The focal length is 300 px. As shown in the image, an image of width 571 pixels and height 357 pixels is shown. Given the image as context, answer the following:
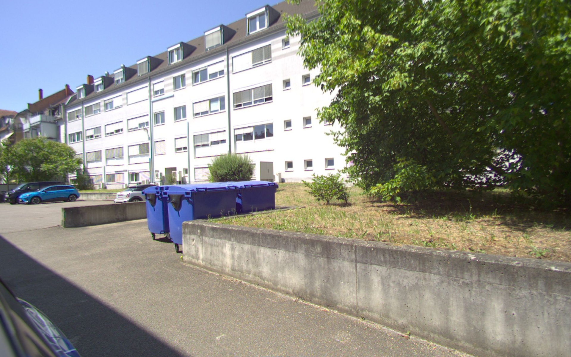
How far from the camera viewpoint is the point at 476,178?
539cm

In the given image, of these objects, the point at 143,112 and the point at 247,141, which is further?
the point at 143,112

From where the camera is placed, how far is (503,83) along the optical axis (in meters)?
4.42

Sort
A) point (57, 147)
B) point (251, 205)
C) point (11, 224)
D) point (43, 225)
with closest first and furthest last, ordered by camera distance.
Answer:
point (251, 205) < point (43, 225) < point (11, 224) < point (57, 147)

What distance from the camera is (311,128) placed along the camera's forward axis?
21489 millimetres

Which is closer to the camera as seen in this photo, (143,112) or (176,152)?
(176,152)

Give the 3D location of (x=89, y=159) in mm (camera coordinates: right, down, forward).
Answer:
(-25977, -2426, 40256)

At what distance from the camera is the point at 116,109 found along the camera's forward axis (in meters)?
36.2

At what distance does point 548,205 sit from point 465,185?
1505 millimetres

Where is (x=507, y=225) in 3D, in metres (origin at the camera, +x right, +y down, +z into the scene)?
(2.79, 0.58, 3.66)

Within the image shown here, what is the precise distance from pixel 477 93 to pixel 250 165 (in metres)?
16.4

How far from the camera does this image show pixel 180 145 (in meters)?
29.7

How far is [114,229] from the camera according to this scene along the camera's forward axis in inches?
365

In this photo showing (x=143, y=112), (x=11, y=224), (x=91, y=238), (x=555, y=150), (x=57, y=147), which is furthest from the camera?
(x=57, y=147)

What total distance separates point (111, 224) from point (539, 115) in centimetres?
1164

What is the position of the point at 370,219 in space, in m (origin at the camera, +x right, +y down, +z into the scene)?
(1.40, 0.64, 4.63)

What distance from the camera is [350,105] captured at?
6.07 meters

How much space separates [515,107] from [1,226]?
15.6m

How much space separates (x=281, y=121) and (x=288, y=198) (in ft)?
43.5

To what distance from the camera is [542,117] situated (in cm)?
366

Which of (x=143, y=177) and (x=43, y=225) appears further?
(x=143, y=177)

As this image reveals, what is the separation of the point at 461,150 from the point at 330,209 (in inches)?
101

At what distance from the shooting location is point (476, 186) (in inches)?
214
